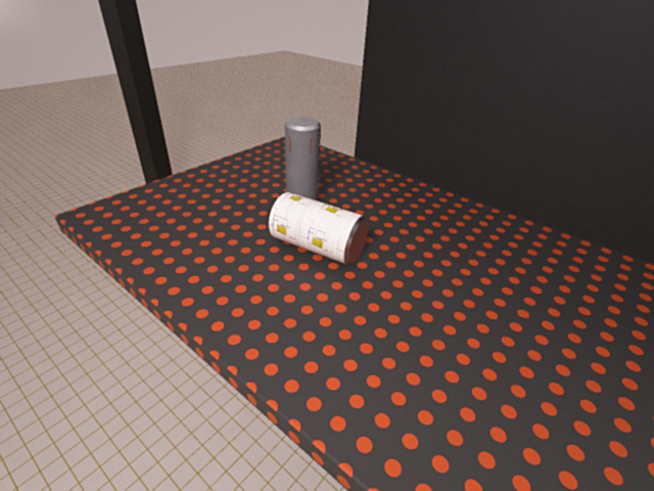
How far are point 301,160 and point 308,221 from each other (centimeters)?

12 cm

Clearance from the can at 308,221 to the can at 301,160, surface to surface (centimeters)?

4 cm

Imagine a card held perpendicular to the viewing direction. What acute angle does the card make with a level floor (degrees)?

54°

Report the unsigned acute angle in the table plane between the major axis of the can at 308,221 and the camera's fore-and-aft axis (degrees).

63°

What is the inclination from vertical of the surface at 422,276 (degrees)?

90°

